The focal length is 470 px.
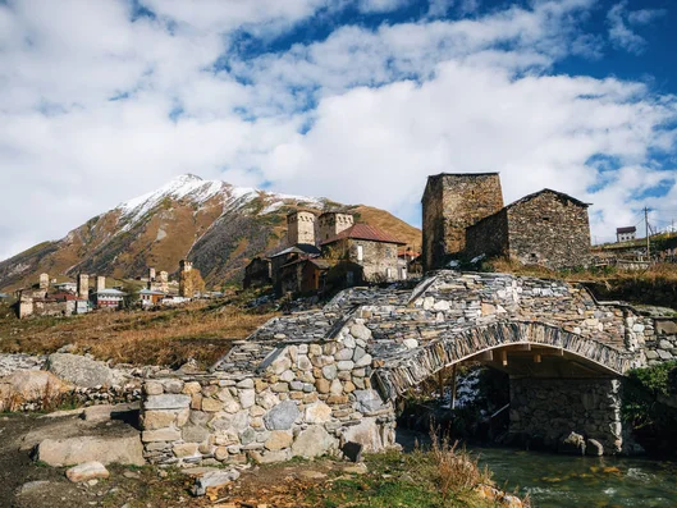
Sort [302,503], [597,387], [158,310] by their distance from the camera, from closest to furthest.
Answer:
[302,503], [597,387], [158,310]

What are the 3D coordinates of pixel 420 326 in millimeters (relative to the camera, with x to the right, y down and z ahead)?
(1585, 1417, 9052)

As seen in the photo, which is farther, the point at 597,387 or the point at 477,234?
the point at 477,234

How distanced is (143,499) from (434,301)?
6096 mm

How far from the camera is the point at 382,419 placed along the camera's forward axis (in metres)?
8.34

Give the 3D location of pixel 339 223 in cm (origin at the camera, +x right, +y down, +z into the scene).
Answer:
(14, -381, 5813)

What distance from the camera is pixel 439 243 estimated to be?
2867cm

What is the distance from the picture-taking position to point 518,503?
7179 millimetres

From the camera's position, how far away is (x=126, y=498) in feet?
16.9

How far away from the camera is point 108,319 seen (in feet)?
130

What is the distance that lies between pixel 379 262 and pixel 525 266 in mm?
24252

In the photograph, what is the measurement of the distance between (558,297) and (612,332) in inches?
76.6

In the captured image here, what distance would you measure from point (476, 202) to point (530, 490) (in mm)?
20472

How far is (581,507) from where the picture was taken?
9074 mm

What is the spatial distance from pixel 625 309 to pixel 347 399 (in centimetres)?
793

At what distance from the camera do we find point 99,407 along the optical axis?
8.41m

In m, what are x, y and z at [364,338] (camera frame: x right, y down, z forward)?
(0.46, 1.53, 8.42)

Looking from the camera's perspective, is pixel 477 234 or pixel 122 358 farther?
pixel 477 234

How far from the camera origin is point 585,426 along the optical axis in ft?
41.8

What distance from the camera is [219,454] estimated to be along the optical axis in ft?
22.1

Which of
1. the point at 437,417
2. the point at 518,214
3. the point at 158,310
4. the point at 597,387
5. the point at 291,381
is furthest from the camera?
the point at 158,310

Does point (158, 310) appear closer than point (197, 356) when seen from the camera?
No

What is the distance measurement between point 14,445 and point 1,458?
20.5 inches
